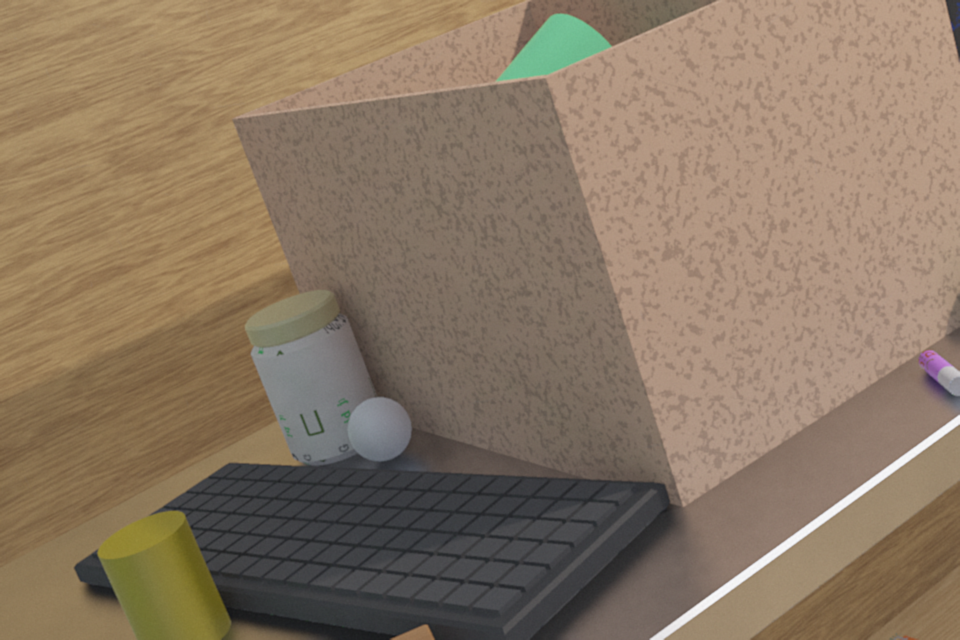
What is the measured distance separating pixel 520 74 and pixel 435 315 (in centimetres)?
17.4

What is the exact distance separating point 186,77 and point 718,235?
663 mm

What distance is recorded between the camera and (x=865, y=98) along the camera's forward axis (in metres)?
0.725

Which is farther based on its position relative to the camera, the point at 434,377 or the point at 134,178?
the point at 134,178

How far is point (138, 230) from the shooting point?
1189mm

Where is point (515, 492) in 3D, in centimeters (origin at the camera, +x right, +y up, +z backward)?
(1.8, -8.9, -72.1)

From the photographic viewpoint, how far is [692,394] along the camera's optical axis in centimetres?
67.9

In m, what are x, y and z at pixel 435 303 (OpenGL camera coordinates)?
(-0.026, 0.010, -0.809)

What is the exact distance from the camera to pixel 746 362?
69.6cm

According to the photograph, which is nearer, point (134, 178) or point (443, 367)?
point (443, 367)

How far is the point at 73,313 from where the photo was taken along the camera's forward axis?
1.164 meters

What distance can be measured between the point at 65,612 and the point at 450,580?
0.931 ft

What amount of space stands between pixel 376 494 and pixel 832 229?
0.287 meters

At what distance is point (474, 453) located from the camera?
32.98 inches

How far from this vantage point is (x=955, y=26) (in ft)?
13.246

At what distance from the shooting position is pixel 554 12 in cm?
103.2

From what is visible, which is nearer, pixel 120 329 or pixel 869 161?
pixel 869 161
